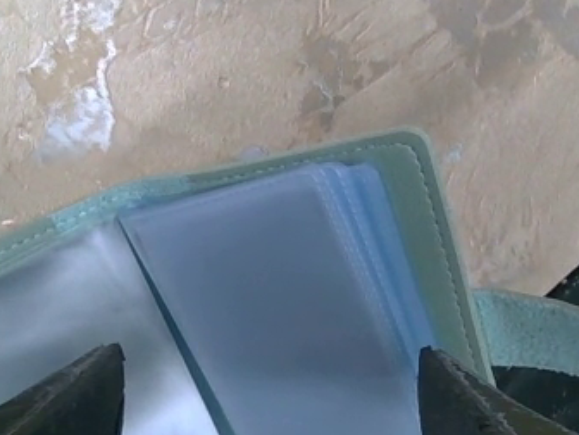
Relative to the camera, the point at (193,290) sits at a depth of 16.6 centimeters.
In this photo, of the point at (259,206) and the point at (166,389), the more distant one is the point at (166,389).
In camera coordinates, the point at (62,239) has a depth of 16.2 centimeters.
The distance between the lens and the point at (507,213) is 23.4 centimeters.
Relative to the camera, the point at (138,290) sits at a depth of 17.1 centimeters.
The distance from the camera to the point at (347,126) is 20.1 centimeters.
